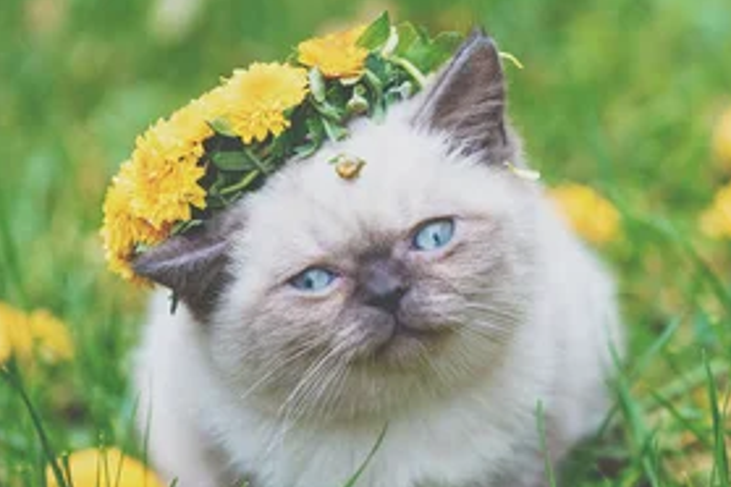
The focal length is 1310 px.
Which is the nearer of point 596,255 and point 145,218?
point 145,218

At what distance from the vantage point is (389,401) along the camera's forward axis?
1856mm

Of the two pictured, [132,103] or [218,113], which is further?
[132,103]

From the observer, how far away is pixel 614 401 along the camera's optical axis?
217 centimetres

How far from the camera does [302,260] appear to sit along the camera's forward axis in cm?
178

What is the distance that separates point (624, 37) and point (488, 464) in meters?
1.70

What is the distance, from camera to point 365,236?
1772 mm

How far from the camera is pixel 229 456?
76.2 inches

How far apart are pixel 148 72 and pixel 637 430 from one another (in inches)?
75.8

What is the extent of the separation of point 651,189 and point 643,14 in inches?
29.2

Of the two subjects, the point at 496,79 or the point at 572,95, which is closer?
the point at 496,79

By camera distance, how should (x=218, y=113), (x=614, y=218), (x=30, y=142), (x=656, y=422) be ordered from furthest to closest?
(x=30, y=142) → (x=614, y=218) → (x=656, y=422) → (x=218, y=113)

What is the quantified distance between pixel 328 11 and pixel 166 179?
1.83 metres

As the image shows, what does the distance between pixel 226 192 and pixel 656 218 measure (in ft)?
3.47

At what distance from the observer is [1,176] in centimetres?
318

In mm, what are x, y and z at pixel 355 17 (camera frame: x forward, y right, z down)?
(3489, -23, -592)

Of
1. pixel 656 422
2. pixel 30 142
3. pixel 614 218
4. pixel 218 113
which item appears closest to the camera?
pixel 218 113

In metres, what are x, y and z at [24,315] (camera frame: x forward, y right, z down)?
(2.50, -0.63, 0.14)

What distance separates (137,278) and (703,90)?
166cm

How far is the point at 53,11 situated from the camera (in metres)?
3.80

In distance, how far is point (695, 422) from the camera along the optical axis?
6.77 ft

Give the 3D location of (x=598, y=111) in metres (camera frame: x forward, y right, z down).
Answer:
(3.03, 0.54, -0.31)

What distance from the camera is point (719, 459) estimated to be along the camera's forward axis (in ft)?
5.86
